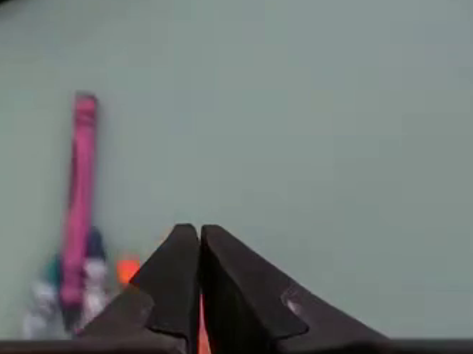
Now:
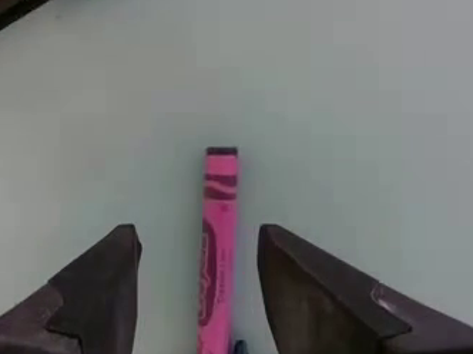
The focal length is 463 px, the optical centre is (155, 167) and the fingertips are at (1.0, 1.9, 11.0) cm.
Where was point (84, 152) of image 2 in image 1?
out of view
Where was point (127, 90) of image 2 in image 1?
[27, 66]
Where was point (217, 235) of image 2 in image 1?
[81, 150]
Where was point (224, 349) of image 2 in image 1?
[82, 229]
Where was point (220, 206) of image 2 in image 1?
[84, 131]
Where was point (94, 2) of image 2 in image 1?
[10, 17]
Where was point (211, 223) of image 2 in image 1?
[78, 142]
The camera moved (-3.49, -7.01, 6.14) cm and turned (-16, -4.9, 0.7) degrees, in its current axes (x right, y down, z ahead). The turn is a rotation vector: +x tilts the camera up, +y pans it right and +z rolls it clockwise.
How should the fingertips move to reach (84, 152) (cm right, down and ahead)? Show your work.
Match in image 1: out of view, so can't triangulate
Depth ~ 15.0 cm
Right of the camera = (x - centre x) * depth / focal length = (84 - 155) * 15.0 / 463 = -2.3 cm
Down from the camera = (y - centre y) * depth / focal length = (152 - 167) * 15.0 / 463 = -0.5 cm
Offset = (right, down, depth) - fingertips = (-2.3, -0.5, 15.0) - (1.0, 1.9, 11.0) = (-3.3, -2.4, 4.0) cm
Between the fingers? no
